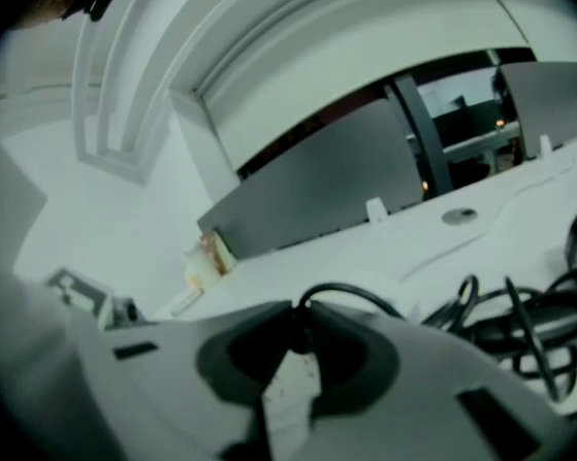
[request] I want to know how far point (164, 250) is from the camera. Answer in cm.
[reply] Roughly 106.1 cm.
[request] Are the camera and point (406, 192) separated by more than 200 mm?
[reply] Yes.
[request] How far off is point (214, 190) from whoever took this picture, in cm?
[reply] Roughly 72.6 cm.
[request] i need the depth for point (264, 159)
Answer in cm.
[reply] Roughly 79.9 cm.
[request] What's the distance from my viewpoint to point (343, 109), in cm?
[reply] Roughly 52.4 cm.
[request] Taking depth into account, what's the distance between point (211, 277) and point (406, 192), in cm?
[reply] Roughly 66.5 cm.
